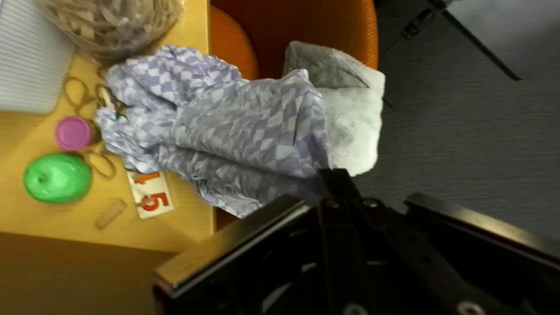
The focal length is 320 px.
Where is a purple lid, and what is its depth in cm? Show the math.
Pixel: (72, 131)
Opposite edges: (55, 133), (91, 133)
Size in pixels = 91 - 55 = 36 px
Physical size ~ 4.9 cm
Depth = focal length * physical size / size in pixels = 320 * 4.9 / 36 = 43.6 cm
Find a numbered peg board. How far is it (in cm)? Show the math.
Pixel: (148, 184)
Opposite edges: (133, 196), (167, 185)
Size in pixels = sqrt((167 - 133)**2 + (196 - 185)**2) = 36 px
Physical size ~ 5.6 cm
Depth = focal length * physical size / size in pixels = 320 * 5.6 / 36 = 49.8 cm
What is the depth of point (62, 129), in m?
0.456
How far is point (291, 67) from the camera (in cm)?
59.1
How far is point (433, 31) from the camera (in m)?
1.295
